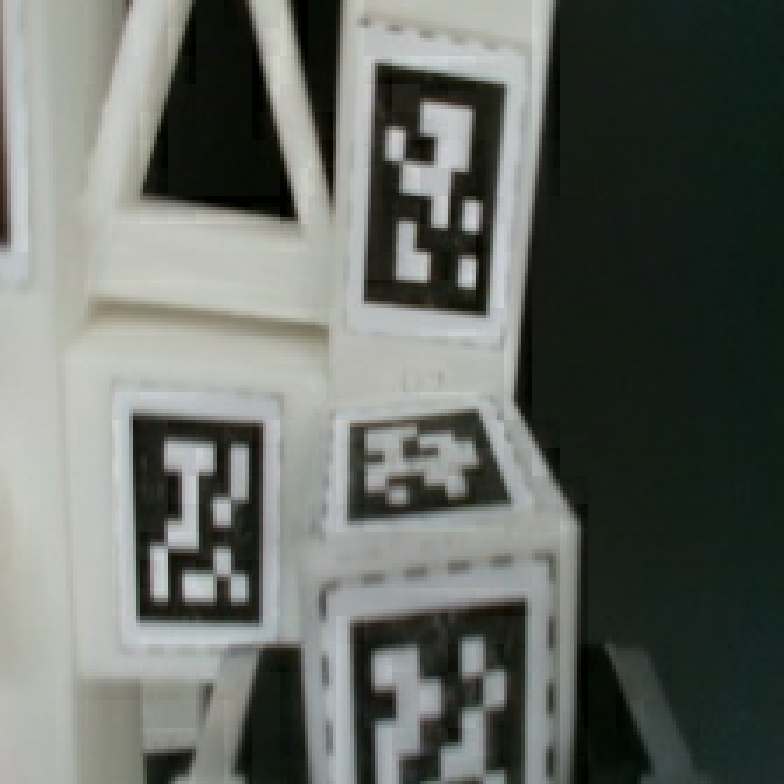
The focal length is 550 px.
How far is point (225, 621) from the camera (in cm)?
9.1
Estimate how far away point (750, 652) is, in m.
0.21
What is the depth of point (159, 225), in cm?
8.9
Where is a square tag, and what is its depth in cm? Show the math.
Position in the image: (197, 474)
Endpoints: (120, 518), (278, 518)
Span in the image = 278 − 120 = 158 px
True span ≈ 2.4 cm
Distance = focal length × true span ÷ span in the image = 550 × 2.4 ÷ 158 = 8.4 cm
